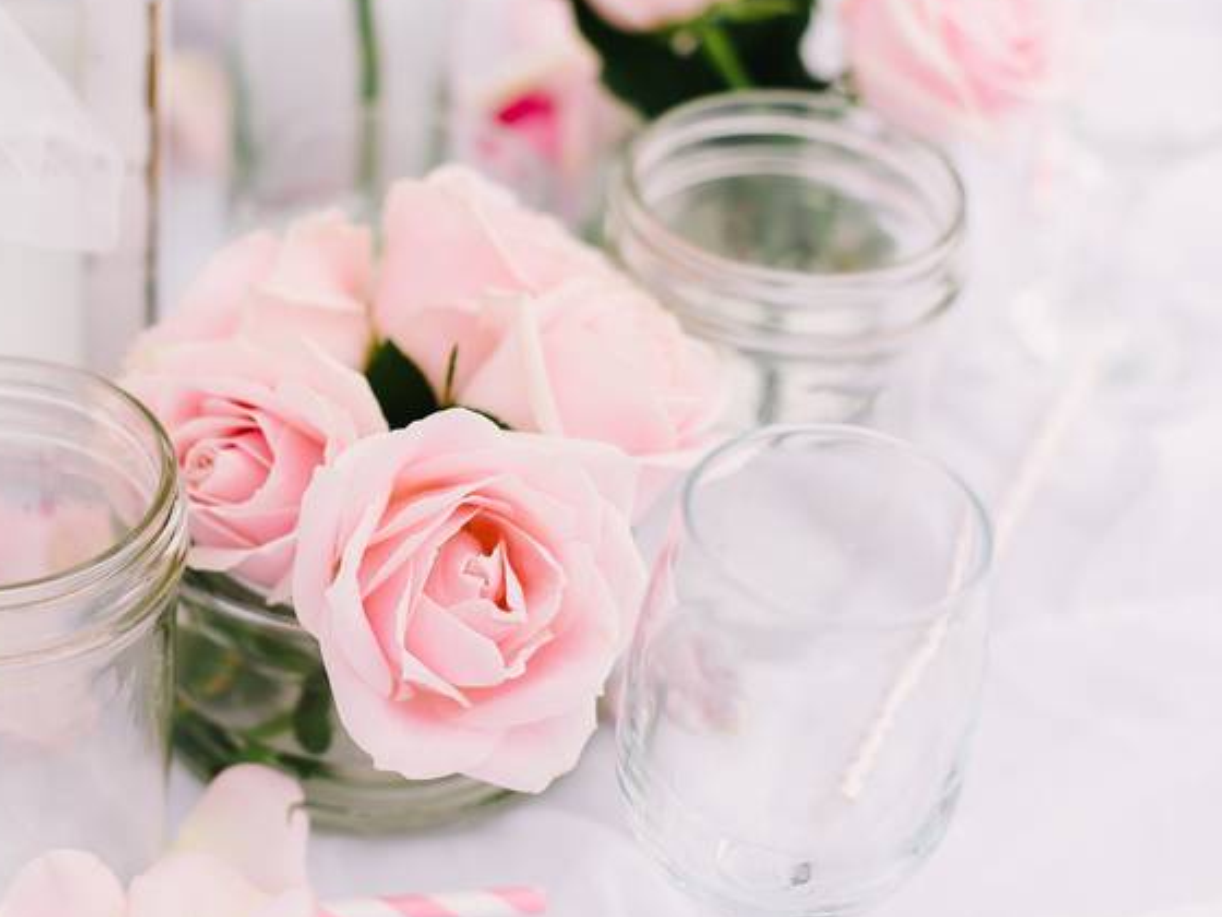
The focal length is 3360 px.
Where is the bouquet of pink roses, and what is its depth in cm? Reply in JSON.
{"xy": [413, 490], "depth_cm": 69.0}
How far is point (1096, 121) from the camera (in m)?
0.907
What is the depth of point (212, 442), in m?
0.719
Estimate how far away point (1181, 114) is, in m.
0.896
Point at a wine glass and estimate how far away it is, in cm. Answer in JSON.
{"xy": [1146, 66], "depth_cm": 89.5}
